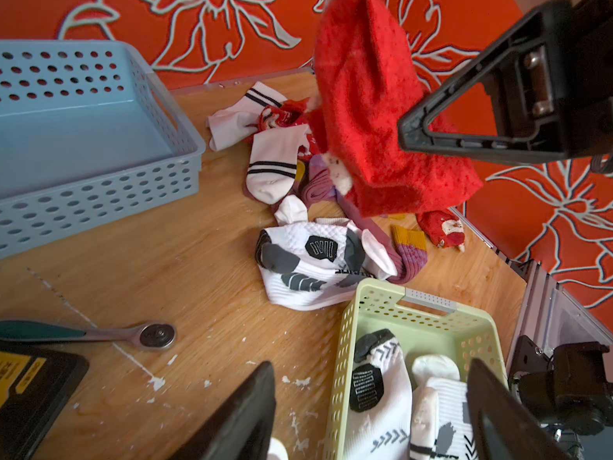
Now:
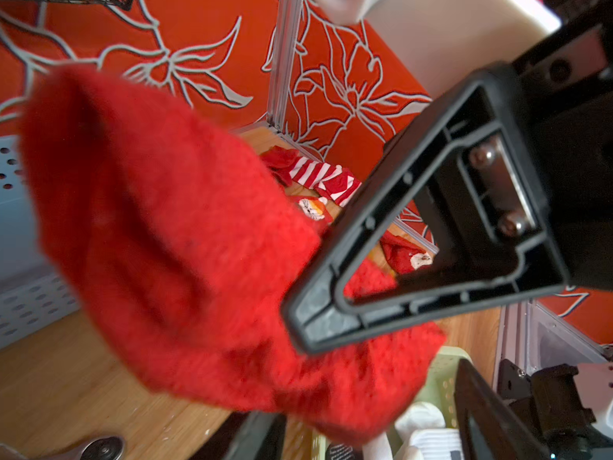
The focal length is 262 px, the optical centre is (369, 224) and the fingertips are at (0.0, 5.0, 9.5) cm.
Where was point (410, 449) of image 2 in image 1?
[428, 389]
